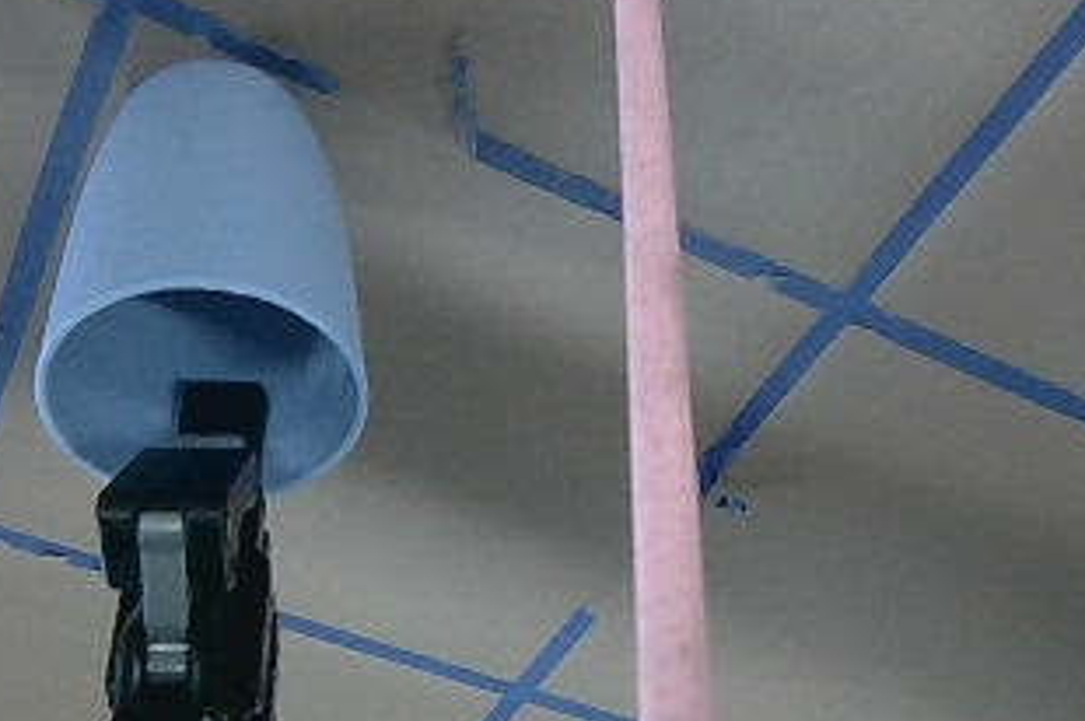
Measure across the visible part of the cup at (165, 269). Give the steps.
Physical size ≈ 7.4 cm
Edges: (60, 263), (353, 280)
Size in pixels = √((353 - 60)² + (280 - 263)²) = 293 px
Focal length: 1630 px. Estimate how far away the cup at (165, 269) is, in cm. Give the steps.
Distance = focal length × physical size / size in pixels = 1630 × 7.4 / 293 = 41.2 cm
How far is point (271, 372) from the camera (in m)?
0.452
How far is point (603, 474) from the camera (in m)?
0.587
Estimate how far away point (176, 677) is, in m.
0.364
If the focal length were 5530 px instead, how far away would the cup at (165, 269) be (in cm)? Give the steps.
Distance = focal length × physical size / size in pixels = 5530 × 7.4 / 293 = 139.7 cm
